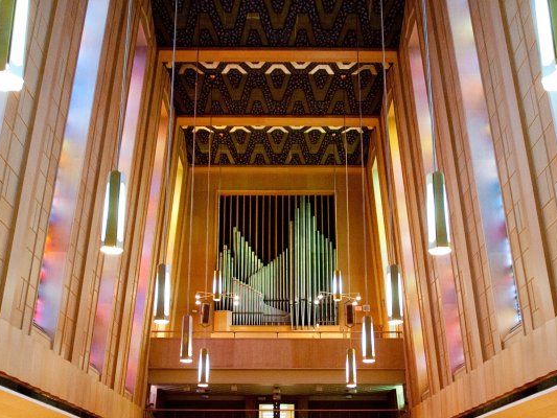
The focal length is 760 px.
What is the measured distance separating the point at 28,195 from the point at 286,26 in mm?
6972

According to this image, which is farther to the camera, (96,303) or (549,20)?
(96,303)

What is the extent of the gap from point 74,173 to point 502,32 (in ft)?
16.9

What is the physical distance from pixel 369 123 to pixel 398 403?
19.4 feet

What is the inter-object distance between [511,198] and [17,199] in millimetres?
4930

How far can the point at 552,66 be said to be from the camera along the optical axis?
2.94 metres

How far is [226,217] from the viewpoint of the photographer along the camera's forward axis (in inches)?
726

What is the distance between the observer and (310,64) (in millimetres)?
14300

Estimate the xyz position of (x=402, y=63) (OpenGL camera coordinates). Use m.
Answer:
(2.10, 2.47, -12.87)

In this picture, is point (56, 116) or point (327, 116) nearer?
point (56, 116)

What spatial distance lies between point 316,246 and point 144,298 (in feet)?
16.9

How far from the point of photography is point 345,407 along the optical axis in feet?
59.2

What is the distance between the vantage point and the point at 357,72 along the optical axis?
1412 cm

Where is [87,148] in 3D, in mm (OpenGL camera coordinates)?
(-2349, 738, -9325)

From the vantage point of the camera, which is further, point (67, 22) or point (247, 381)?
point (247, 381)

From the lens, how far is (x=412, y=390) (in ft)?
46.2

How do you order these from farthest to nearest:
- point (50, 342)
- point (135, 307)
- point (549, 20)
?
point (135, 307) → point (50, 342) → point (549, 20)

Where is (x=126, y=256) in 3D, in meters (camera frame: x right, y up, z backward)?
(-2.36, -0.74, -11.84)

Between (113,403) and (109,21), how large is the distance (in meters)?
5.94

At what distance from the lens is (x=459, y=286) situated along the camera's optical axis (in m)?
10.1

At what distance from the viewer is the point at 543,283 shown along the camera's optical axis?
700 centimetres

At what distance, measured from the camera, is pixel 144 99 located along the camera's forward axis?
1227 centimetres

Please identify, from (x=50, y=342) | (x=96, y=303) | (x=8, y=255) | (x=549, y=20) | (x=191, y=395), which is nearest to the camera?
(x=549, y=20)
